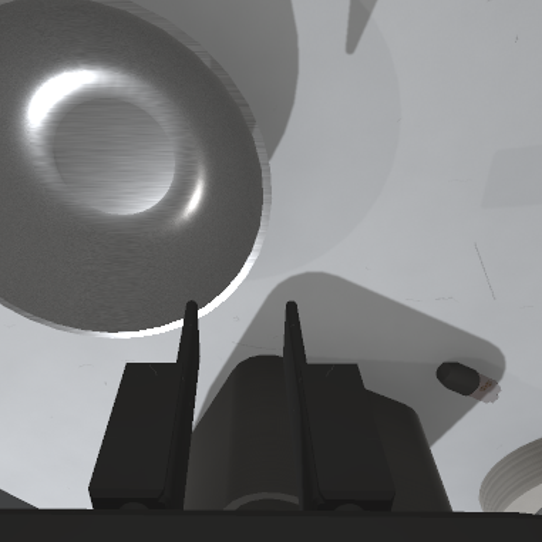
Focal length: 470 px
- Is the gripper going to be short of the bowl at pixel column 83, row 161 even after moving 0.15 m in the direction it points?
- no
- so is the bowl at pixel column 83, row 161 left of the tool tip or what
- yes
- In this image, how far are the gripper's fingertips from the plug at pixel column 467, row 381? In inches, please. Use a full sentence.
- Measured from the fingertips, the plug at pixel column 467, row 381 is 6.5 in away.
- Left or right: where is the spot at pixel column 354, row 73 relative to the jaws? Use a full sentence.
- The lateral correction needed for the spot at pixel column 354, row 73 is to the right.
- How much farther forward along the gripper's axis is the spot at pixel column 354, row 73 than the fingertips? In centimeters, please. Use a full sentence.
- Counting only the direction the gripper points, the spot at pixel column 354, row 73 is ahead of the jaw tips by 8.3 cm.
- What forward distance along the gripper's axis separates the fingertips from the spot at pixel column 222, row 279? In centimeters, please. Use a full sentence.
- The spot at pixel column 222, row 279 lies ahead of the gripper tips, along the gripper axis, by 5.1 cm.
